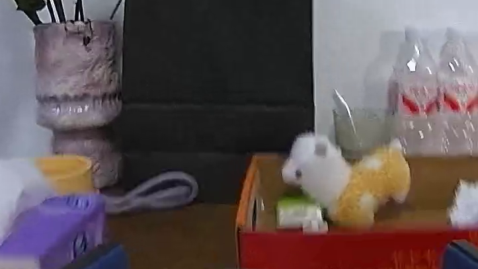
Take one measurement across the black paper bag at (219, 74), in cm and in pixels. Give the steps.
Physical size: about 25.3 cm
Opposite edges: (121, 74), (313, 74)
Size in the image = 313 - 121 = 192 px
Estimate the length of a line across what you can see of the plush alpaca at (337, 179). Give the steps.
Physical size: about 14.3 cm
Opposite edges: (282, 175), (409, 186)
Size in the image = sqrt((409 - 282)^2 + (186 - 175)^2) = 127 px
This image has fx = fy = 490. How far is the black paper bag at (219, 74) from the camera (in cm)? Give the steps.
Depth = focal length * physical size / size in the image = 490 * 25.3 / 192 = 64.6 cm
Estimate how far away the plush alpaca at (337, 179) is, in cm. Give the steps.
Depth = focal length * physical size / size in the image = 490 * 14.3 / 127 = 55.2 cm
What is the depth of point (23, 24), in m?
0.747
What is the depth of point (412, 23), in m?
0.709
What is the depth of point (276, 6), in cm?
60.9
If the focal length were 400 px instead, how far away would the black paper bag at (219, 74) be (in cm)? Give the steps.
Depth = focal length * physical size / size in the image = 400 * 25.3 / 192 = 52.7 cm
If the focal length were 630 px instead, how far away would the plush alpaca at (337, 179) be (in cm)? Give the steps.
Depth = focal length * physical size / size in the image = 630 * 14.3 / 127 = 70.9 cm
